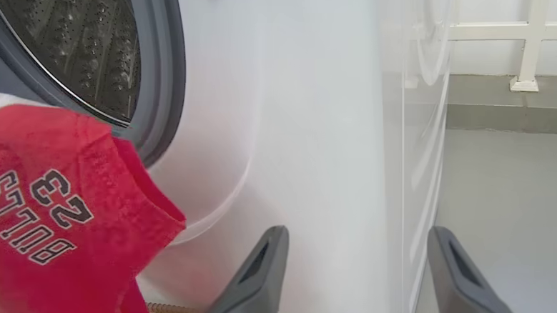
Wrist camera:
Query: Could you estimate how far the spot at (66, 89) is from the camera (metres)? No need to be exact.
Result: 0.47 m
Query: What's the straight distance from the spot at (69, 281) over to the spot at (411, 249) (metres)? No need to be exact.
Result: 0.28 m
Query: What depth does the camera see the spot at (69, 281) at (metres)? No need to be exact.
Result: 0.24 m
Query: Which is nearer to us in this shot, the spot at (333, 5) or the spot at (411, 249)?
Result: The spot at (333, 5)
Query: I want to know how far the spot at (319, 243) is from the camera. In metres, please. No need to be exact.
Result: 0.26 m
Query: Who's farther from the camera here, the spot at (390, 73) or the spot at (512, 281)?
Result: The spot at (512, 281)
